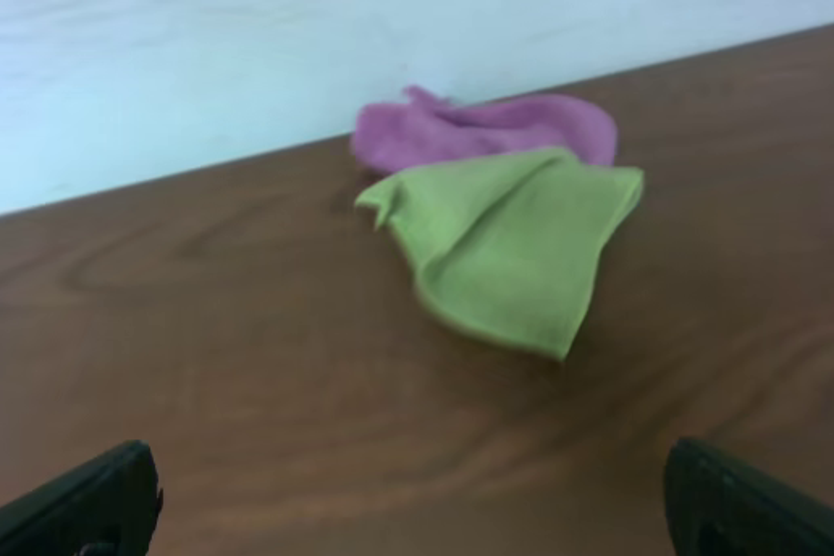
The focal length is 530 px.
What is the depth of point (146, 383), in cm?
37.6
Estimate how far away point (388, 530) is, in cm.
29.8
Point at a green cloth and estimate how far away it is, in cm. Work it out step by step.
Location: (501, 220)
Opposite edges: (462, 329), (510, 153)
Size in the image = √((510 - 462)² + (329 - 153)²) = 182 px
Physical size ≈ 12.4 cm
Depth = focal length · physical size / size in the image = 530 · 12.4 / 182 = 36.1 cm
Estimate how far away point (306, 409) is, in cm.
34.7
